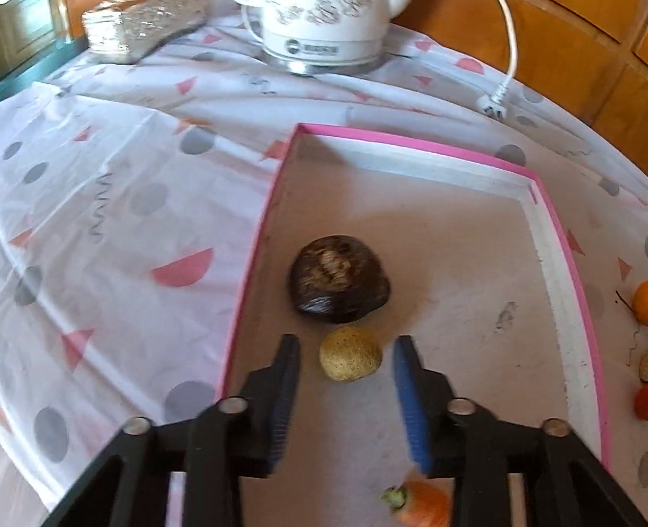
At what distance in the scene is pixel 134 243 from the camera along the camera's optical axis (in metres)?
0.18

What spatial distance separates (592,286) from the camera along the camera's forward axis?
0.641 ft

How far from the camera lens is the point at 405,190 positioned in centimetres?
21.4

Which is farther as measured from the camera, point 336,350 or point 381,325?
point 381,325

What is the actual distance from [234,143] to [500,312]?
218 millimetres

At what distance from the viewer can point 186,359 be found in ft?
0.48

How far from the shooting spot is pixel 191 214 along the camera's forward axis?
0.20 metres

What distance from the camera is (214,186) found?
20.9cm

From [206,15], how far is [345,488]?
616 millimetres

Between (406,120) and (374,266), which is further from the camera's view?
(406,120)

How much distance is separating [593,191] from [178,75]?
17.92 inches

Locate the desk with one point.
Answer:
[56,218]

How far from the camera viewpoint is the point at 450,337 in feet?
0.53

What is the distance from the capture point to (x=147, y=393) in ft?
0.44

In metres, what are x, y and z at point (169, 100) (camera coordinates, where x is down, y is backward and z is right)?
(-0.161, -0.271, -0.158)

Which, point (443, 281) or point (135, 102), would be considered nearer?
point (443, 281)

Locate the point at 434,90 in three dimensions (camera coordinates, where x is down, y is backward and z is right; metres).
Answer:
(-0.194, -0.313, 0.121)

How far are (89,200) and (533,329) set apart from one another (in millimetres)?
317
